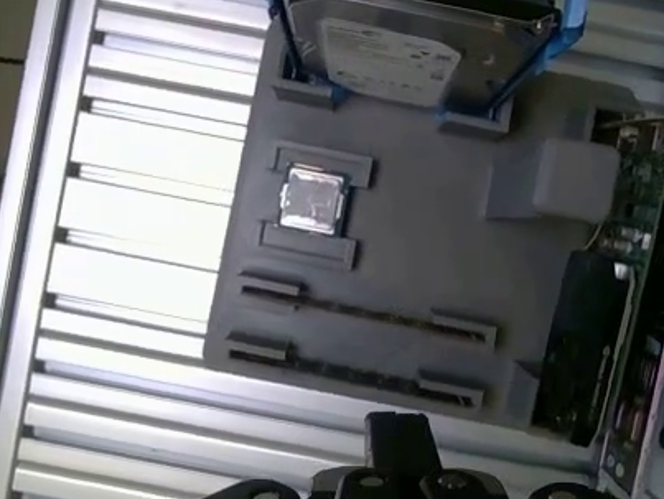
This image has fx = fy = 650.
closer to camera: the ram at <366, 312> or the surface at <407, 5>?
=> The surface at <407, 5> is the nearer one.
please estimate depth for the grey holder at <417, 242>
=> Its depth is about 36.9 cm.
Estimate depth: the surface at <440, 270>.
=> I'd say 36.9 cm.
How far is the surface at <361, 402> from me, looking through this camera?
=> The depth is 38.2 cm.
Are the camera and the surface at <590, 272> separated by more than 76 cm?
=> Nope
